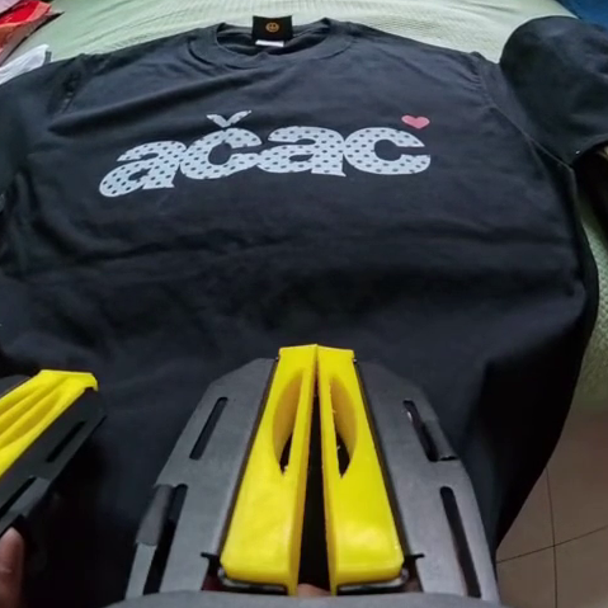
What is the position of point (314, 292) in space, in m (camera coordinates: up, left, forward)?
(0.008, -0.007, 0.244)

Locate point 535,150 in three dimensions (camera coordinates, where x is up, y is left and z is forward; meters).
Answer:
(0.168, -0.233, 0.308)

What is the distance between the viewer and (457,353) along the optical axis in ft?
0.706

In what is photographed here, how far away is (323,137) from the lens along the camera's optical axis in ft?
1.063

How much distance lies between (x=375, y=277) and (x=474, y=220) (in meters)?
0.104

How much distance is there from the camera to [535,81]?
323mm

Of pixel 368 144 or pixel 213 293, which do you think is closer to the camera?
pixel 213 293

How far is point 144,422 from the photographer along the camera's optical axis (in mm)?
204

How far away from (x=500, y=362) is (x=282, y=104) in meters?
0.324

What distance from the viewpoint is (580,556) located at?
0.512 meters

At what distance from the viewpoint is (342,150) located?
0.314 meters

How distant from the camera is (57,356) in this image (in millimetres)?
233

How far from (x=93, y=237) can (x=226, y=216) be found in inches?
4.66

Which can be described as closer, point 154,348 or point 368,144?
point 154,348

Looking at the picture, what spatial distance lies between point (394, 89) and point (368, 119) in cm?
7.4

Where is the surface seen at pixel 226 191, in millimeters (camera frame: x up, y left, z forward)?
(95, 64, 290)

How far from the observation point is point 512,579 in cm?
51.0

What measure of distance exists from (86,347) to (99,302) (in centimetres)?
3.5

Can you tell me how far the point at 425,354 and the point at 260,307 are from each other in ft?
0.373

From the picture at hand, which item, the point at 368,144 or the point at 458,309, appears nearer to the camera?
the point at 458,309

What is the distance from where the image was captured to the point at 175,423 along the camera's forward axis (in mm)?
202
